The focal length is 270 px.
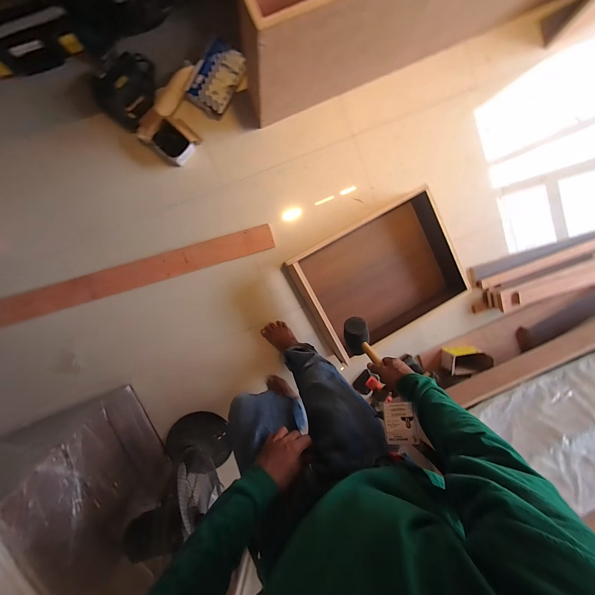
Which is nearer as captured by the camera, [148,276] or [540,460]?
[540,460]

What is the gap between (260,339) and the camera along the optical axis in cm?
125.4

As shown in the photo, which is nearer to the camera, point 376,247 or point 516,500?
point 516,500

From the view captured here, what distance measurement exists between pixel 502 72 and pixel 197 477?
2179 millimetres

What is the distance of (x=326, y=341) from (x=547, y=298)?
105.1 centimetres

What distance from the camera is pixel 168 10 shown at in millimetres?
968

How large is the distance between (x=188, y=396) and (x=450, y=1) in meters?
1.743

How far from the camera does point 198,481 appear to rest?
3.498 feet

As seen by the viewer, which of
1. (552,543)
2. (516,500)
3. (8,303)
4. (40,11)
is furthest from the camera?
(8,303)

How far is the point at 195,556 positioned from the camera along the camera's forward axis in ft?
1.194

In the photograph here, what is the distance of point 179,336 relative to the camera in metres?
1.221

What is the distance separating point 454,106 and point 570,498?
1.545m

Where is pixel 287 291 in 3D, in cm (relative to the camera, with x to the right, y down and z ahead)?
(-4.7, -2.5, 120.0)

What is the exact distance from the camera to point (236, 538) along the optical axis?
41.3cm

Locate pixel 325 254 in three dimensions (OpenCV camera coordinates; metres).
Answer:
(0.125, -0.190, 1.191)

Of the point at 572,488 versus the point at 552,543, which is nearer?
the point at 552,543

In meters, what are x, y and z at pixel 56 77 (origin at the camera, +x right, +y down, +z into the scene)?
(-0.857, -0.780, 0.952)

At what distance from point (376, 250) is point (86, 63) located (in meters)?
1.287

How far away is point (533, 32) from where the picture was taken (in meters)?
1.107

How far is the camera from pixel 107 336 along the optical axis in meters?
1.134

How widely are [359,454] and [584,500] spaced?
2.742 feet

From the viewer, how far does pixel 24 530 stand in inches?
23.89

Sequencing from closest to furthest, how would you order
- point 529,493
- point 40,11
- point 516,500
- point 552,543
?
point 552,543 → point 516,500 → point 529,493 → point 40,11
